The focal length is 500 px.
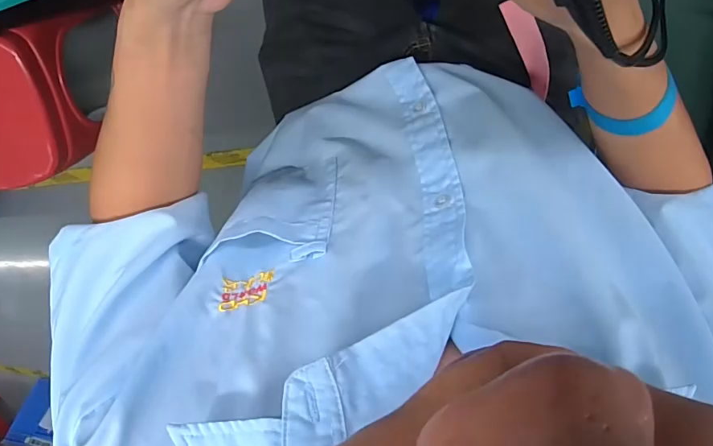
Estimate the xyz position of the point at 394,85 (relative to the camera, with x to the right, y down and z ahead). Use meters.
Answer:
(0.034, -0.114, 0.404)

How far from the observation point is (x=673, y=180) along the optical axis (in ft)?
1.04

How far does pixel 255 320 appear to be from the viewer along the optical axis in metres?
0.28

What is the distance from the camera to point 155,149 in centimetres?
31.3

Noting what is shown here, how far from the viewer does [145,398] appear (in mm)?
235

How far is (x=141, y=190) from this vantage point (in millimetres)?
334

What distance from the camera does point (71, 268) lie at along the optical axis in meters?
0.32

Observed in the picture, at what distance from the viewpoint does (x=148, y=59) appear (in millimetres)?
255

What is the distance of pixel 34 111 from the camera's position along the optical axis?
0.64m

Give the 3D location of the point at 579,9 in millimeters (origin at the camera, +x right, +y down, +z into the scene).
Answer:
(98, -84, 179)

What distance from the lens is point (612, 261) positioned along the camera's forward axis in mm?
277
